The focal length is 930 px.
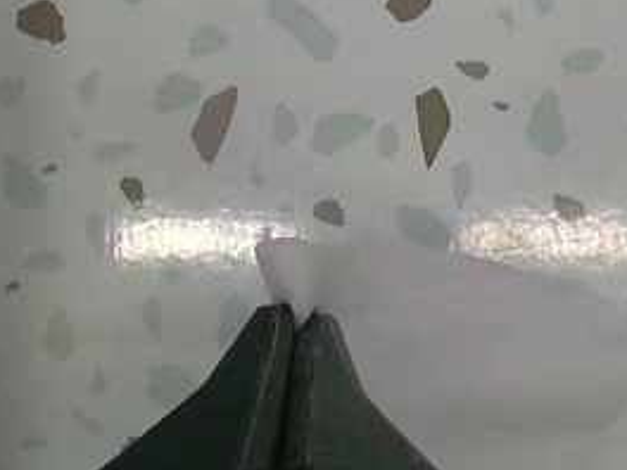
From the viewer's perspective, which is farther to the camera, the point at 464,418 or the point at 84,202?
the point at 84,202

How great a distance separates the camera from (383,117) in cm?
31.0

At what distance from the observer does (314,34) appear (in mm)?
316

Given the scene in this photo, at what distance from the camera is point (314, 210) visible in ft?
1.017

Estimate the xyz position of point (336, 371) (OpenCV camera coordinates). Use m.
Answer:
(0.003, 0.017, 0.114)

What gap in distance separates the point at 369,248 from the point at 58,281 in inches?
4.19

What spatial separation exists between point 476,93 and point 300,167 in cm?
6.4

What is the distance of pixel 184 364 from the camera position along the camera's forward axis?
12.23 inches

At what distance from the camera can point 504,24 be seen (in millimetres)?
308

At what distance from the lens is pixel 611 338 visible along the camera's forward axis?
0.955ft

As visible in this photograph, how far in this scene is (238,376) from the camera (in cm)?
11.2

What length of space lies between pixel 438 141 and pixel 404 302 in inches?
2.19

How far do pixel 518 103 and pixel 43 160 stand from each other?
6.45 inches

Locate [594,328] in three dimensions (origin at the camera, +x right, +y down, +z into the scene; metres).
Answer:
(0.089, 0.030, 0.292)

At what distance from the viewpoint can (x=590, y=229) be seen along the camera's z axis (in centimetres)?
29.9

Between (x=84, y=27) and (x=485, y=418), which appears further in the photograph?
(x=84, y=27)

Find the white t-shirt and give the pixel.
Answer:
(314, 276)
